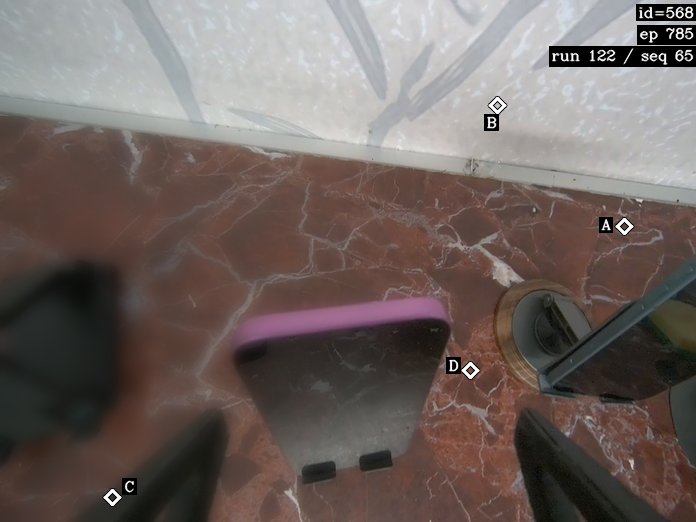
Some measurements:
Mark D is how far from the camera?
approx. 9.4 in
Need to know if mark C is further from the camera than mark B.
nope
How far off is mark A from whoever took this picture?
approx. 11.2 in
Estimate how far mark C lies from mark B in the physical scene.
approx. 13.6 in
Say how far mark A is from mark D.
approx. 8.9 in
